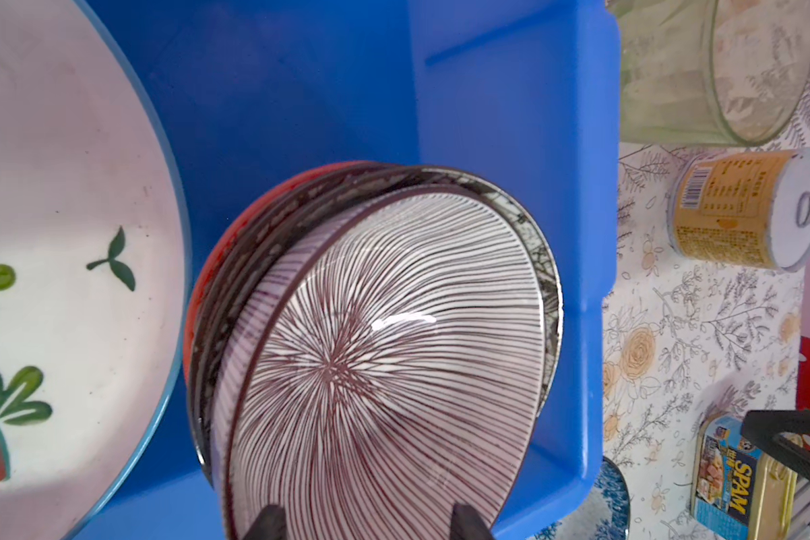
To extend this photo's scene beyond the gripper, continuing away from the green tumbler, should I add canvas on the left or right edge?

left

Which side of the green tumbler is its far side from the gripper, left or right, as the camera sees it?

right

